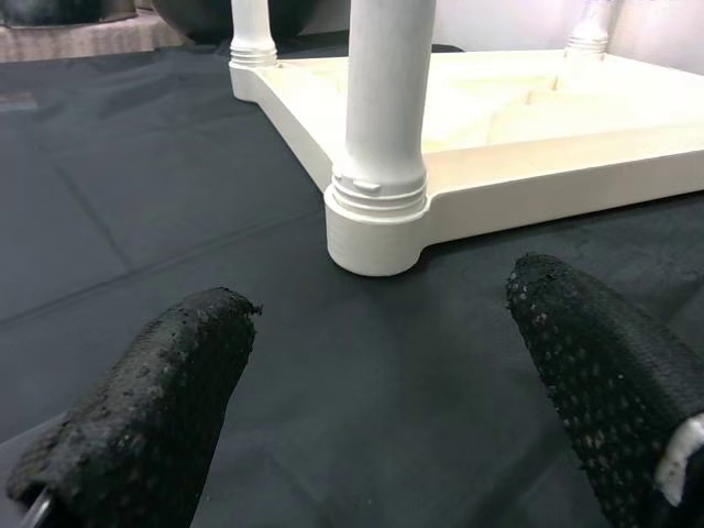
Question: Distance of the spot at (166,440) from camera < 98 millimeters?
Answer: Yes.

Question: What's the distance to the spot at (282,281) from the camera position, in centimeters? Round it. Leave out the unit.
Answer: 21

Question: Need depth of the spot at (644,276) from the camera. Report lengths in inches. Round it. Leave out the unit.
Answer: 9

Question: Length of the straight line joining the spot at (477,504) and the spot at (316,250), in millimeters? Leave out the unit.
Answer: 141

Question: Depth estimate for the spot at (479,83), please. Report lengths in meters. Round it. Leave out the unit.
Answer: 0.42

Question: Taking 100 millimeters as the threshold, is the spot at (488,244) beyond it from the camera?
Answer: Yes.

